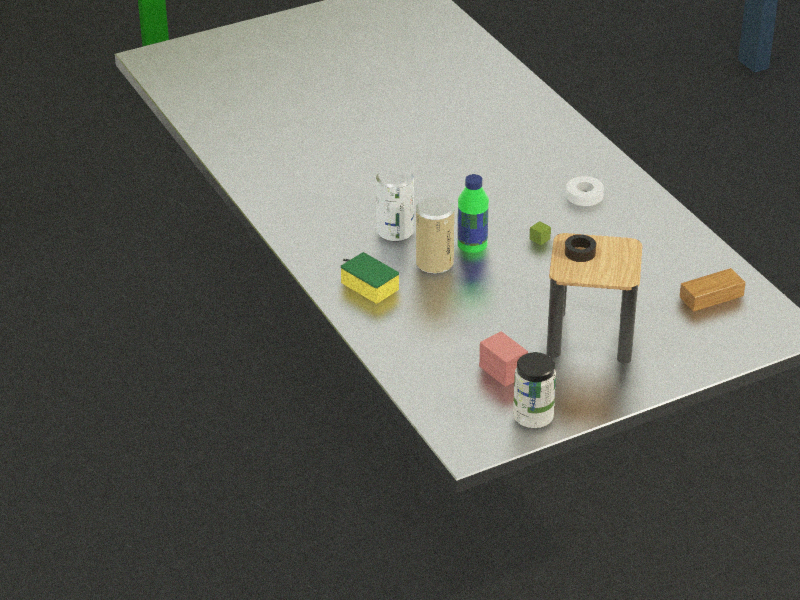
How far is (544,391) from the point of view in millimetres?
2920

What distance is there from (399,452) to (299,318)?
1.735 ft

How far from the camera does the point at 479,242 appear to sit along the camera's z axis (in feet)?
10.919

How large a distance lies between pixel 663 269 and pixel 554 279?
0.355 meters

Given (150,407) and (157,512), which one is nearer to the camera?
(157,512)

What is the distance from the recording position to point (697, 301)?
10.470 feet

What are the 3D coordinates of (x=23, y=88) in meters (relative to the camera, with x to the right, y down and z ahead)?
(-1.059, -0.595, 5.336)

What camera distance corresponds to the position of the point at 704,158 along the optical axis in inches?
198.36

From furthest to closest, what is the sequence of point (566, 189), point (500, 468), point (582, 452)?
1. point (582, 452)
2. point (566, 189)
3. point (500, 468)

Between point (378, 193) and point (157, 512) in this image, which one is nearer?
point (378, 193)

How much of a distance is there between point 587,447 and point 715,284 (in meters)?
0.999

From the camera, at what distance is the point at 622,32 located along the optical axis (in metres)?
5.570

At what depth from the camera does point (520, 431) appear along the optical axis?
2965 mm

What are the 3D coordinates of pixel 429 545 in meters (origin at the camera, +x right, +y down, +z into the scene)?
(0.061, 0.505, 3.904)

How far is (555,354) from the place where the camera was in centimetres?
310.4

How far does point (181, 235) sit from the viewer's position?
4772 mm

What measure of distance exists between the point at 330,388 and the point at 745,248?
1148 mm

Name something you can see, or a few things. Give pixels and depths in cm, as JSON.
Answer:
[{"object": "can", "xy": [395, 203], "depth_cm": 331.1}, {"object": "jar", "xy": [534, 390], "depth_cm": 291.5}]
